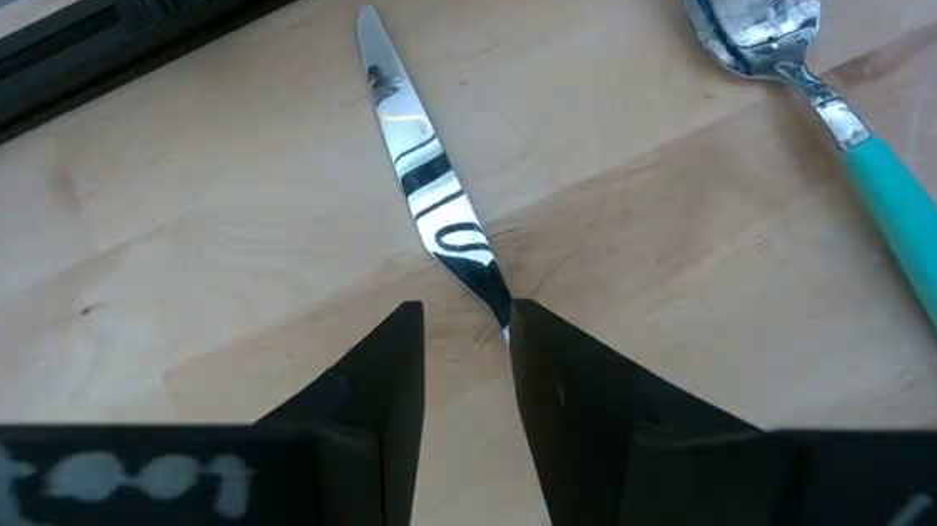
The spoon located at (820, 92) lies to the gripper's right.
To bring the fingertips to the blade located at (428, 191), the gripper must move one centimetre to the left, one centimetre up and seven centimetres forward.
Along the tool axis, the spoon located at (820, 92) sits beyond the tool tip by seven centimetres.
